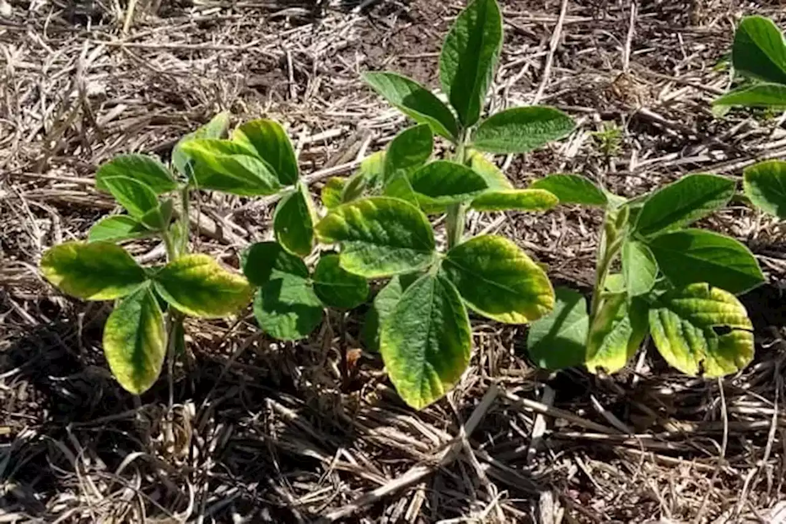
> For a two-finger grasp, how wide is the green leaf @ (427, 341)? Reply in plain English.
The green leaf @ (427, 341) measures 4.0 cm across.
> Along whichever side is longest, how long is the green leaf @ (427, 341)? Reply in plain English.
Tip to tip, the green leaf @ (427, 341) measures about 5.8 cm.
